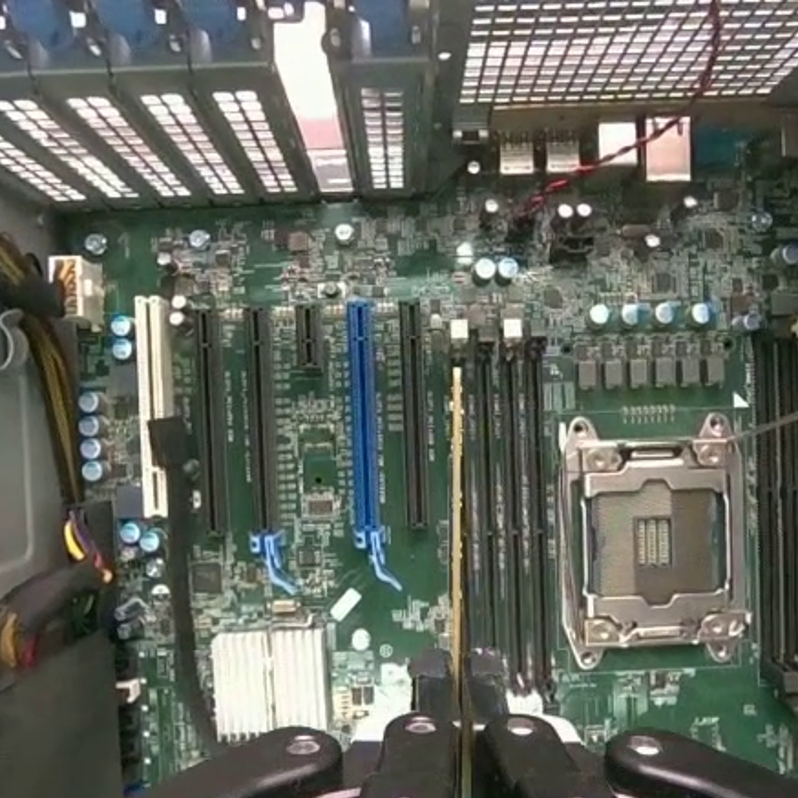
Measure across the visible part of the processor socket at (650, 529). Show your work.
Real size ~ 8.3 cm
Endpoints: (647, 441), (655, 644)
Size in pixels = sqrt((655 - 647)**2 + (644 - 441)**2) = 203 px
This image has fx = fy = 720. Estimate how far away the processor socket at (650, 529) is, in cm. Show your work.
Depth = focal length * real size / size in pixels = 720 * 8.3 / 203 = 29.4 cm
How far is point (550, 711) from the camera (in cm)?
29.5
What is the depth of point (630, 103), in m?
0.255
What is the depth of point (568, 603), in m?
0.296
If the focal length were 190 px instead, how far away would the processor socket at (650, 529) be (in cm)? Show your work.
Depth = focal length * real size / size in pixels = 190 * 8.3 / 203 = 7.8 cm
